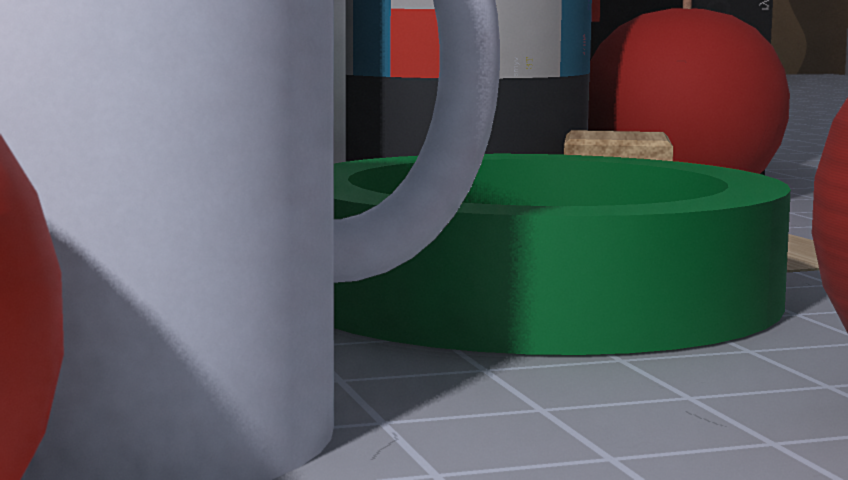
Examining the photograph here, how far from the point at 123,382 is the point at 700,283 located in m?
0.12

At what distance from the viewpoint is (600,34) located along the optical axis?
50.0 centimetres

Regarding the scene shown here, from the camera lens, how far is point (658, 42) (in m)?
0.42

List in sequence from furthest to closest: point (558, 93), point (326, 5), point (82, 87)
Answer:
point (558, 93)
point (326, 5)
point (82, 87)

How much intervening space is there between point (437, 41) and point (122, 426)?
0.21 metres

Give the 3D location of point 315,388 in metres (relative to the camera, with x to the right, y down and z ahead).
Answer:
(-0.014, 0.020, 0.196)

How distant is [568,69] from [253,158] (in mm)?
218

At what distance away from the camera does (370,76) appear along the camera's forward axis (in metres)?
0.38

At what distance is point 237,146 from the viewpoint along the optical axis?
176 millimetres

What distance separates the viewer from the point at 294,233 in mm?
187

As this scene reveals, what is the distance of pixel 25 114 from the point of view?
165 millimetres

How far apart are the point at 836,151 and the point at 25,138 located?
112mm

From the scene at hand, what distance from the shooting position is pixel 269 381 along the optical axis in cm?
18.5

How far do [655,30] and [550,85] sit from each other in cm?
5.9

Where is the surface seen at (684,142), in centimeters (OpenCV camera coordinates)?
(7.4, -2.8, 41.7)

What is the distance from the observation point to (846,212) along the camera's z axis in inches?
8.04

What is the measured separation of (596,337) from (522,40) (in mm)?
139

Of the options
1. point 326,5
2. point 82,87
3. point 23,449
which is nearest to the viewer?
point 23,449

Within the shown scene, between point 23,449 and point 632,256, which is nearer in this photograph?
point 23,449

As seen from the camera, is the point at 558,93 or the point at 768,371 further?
the point at 558,93

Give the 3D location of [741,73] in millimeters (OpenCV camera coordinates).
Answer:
(90, -47, 416)

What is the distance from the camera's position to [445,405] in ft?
0.73

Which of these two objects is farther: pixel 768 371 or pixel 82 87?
pixel 768 371
